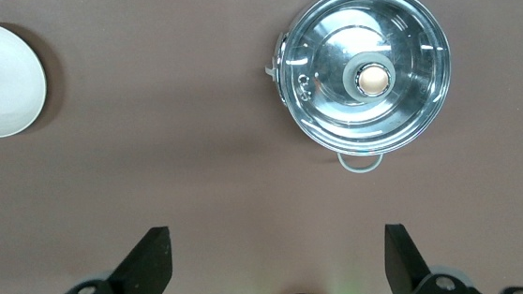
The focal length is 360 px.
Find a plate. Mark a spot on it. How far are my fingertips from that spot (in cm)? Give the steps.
Where the fingertips would meet: pixel (278, 231), depth ≈ 16.4 cm
Plate: pixel (22, 70), depth ≈ 62.6 cm
Ahead = object depth - fingertip depth = 62.6 - 16.4 = 46.2 cm
Right of the fingertips ≈ -47.8 cm
Down from the fingertips ≈ -11.1 cm
Straight-line distance = √(ahead² + right² + down²) = √(46.2² + (-47.8)² + (-11.1)²) = 67.4 cm
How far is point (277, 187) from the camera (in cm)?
68.1
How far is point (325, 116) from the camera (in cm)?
55.7
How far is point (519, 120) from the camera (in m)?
0.662
